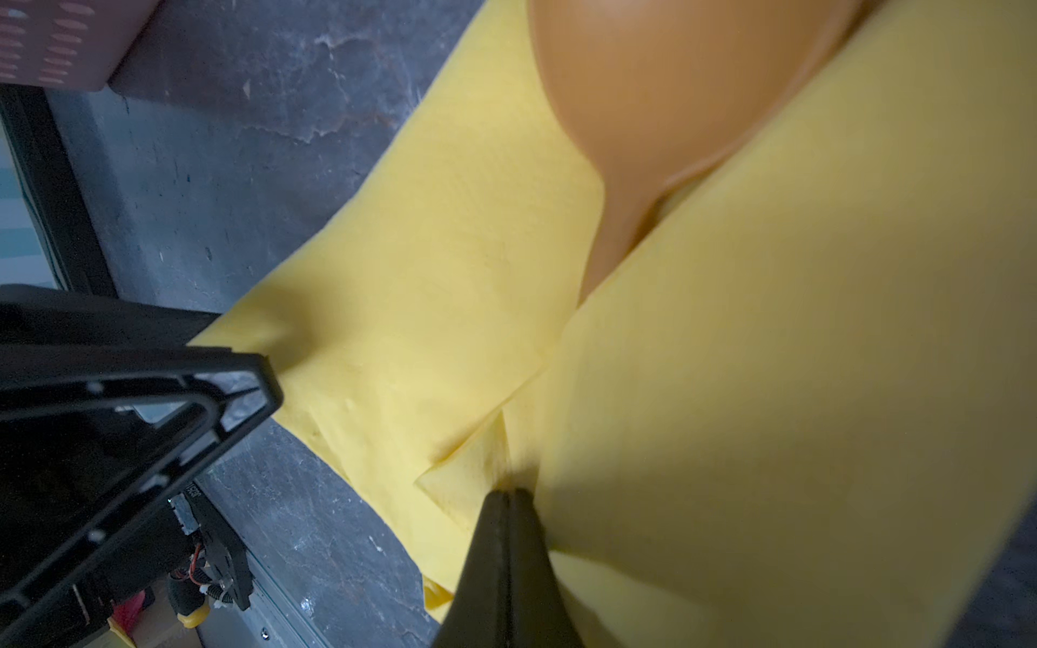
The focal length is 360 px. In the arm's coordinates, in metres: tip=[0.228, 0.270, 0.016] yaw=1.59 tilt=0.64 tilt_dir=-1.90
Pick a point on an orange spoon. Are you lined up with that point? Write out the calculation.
Orange spoon: at (628, 95)
Where the gripper would land if lowered straight down: (506, 517)
Error right in the picture ≈ 0.025 m
Error up in the picture ≈ 0.089 m
Picture right, in the arm's axes = (cos(yaw), sin(yaw)) = (cos(1.59), sin(1.59)) = (-0.019, 1.000)
Picture up, in the arm's axes = (-sin(yaw), cos(yaw)) = (-1.000, -0.019)
Move = error right * picture right + error up * picture up = 0.025 * (-0.019, 1.000) + 0.089 * (-1.000, -0.019) = (-0.089, 0.023) m
Goal = tip + move = (0.228, 0.270) + (-0.089, 0.023) = (0.139, 0.293) m
Distance to move = sqrt((-0.089)^2 + 0.023^2) = 0.092 m
Lined up (within 0.02 m)? 0.092 >= 0.02, so no
